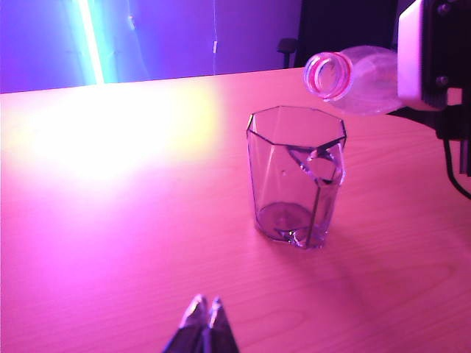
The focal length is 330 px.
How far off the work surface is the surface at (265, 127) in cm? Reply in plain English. Measured up from the work surface, the surface at (265, 127) is at 9.1cm.
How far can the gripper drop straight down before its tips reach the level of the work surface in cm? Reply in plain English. The tool tip's height over the work surface is 13.1cm.
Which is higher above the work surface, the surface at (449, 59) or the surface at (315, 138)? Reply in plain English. Of the surface at (449, 59) and the surface at (315, 138), the surface at (449, 59) is higher.
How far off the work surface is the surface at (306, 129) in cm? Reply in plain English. Relative to the work surface, the height of the surface at (306, 129) is 9.0cm.
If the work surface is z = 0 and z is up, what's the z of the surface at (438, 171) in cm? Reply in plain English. Measured up from the work surface, the surface at (438, 171) is at 0.0cm.
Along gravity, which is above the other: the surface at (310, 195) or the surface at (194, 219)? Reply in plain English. The one that's higher is the surface at (310, 195).
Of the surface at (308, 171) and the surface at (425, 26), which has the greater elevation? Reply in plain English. The one that's higher is the surface at (425, 26).
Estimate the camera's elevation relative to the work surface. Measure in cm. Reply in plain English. The camera is 21.5cm above the work surface.
